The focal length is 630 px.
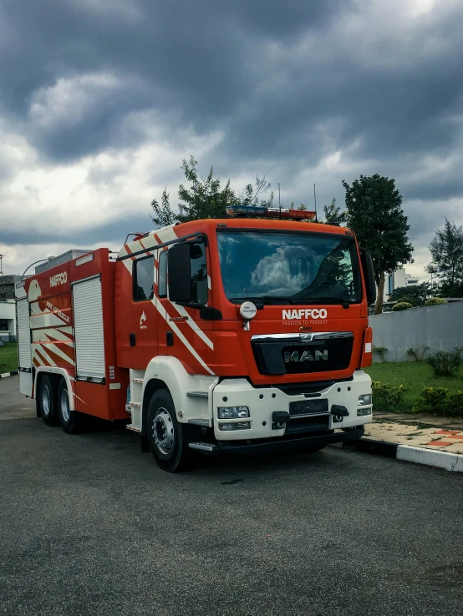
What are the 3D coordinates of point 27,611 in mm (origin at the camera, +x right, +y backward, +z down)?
(-1141, -3512, 1703)

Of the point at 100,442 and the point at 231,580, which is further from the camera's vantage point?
the point at 100,442

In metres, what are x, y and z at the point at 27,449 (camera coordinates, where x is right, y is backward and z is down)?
(-2.88, -8.88, 2.01)

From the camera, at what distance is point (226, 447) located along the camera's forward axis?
250 inches

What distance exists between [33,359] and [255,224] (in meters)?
6.96

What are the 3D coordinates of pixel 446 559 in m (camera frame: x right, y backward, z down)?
(1.40, -4.09, 1.64)

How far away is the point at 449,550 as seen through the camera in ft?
13.9

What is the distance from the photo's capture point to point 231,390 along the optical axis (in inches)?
246

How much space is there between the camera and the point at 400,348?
67.6 feet

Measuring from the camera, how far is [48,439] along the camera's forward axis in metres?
9.85

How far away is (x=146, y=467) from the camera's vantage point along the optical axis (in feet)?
24.2

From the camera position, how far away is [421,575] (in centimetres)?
383

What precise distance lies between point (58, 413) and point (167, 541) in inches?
268

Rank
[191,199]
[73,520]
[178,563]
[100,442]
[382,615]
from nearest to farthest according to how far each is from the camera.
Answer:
[382,615], [178,563], [73,520], [100,442], [191,199]

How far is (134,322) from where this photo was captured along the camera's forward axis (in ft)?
25.9

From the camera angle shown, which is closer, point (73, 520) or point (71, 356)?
point (73, 520)

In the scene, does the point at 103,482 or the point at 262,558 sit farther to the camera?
the point at 103,482

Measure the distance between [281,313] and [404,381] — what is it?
8.12 meters

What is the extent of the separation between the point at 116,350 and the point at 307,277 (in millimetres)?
3089

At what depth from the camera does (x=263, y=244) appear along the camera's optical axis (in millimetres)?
6734

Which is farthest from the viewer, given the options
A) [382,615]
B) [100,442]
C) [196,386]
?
[100,442]

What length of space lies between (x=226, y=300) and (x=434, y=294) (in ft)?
200

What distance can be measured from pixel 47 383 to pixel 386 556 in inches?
332
